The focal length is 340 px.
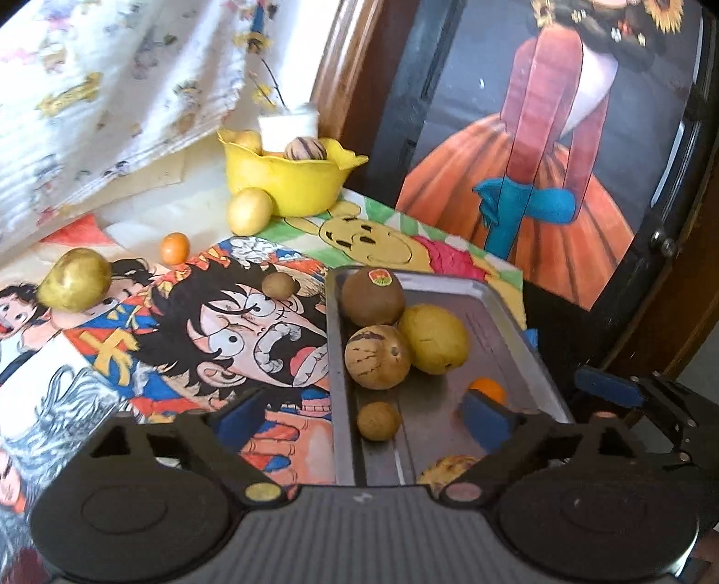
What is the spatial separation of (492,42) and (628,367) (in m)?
0.85

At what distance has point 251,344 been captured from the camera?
258mm

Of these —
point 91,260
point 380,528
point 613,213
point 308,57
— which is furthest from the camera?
point 613,213

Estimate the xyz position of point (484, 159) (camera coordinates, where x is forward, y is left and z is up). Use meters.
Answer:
(0.698, -0.282, 0.304)

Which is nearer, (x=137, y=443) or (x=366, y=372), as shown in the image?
(x=137, y=443)

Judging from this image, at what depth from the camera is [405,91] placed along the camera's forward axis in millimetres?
679

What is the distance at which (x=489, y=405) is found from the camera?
0.12 metres

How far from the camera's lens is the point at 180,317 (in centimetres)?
25.6

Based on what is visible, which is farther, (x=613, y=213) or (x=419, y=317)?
(x=613, y=213)

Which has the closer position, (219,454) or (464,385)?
(219,454)

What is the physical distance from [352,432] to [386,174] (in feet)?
2.28

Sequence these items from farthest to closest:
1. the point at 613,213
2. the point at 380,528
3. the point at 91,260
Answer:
the point at 613,213, the point at 91,260, the point at 380,528

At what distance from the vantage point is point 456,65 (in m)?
0.61

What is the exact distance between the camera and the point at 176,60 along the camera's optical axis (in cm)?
29.3

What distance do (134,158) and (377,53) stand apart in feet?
1.52

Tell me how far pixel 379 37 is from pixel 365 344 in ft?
1.85

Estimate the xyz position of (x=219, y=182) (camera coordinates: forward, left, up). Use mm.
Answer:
(501, 226, 178)

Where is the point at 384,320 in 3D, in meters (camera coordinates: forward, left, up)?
(0.289, -0.021, -0.024)

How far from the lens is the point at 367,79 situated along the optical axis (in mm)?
548

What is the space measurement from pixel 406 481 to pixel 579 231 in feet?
2.51

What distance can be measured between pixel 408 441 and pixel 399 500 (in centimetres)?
17.5

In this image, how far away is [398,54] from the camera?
24.28 inches

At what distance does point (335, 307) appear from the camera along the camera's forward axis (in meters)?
0.31
